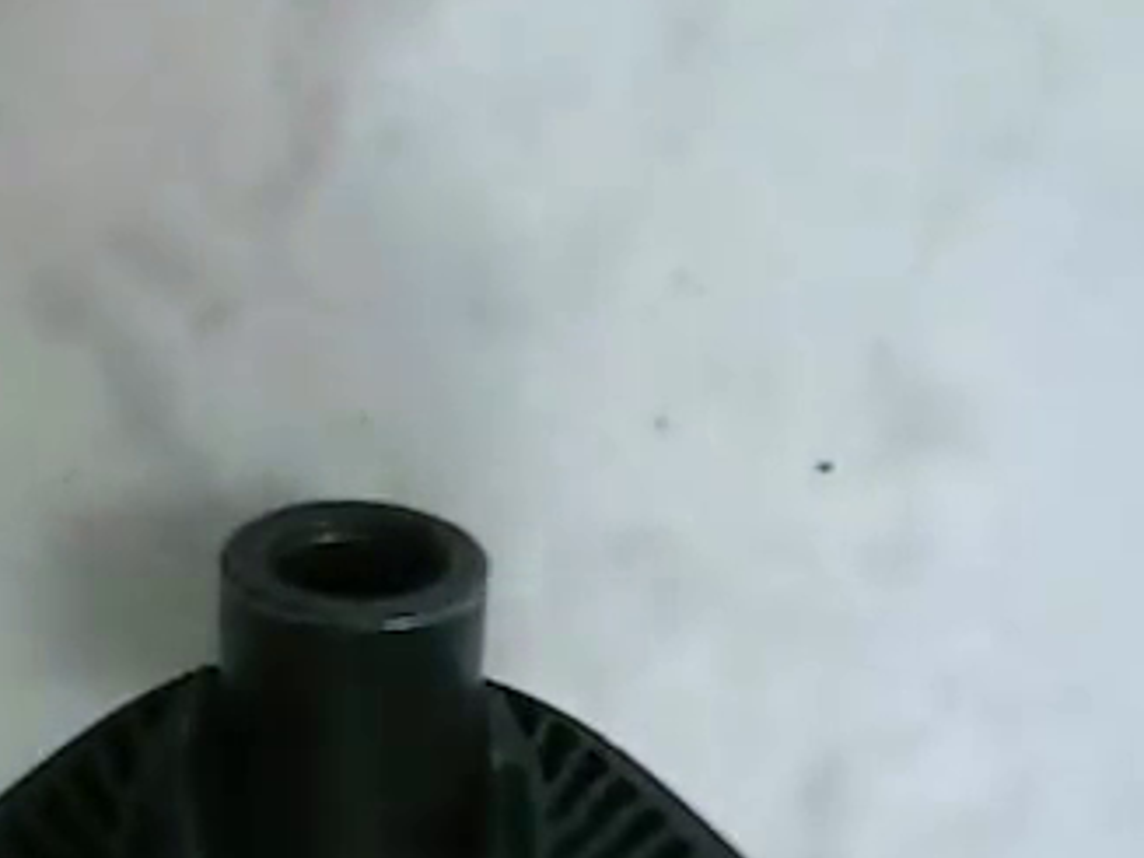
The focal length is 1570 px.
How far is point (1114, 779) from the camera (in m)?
0.133
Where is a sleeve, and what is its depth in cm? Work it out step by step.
Pixel: (358, 842)
Edge pixels: (214, 757), (490, 772)
Apparent span = √((490 - 214)² + (772 - 757)²) = 276 px
True span ≈ 2.0 cm
Depth = focal length × true span / apparent span = 1570 × 2.0 / 276 = 11.4 cm
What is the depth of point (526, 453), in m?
0.123
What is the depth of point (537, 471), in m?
0.124
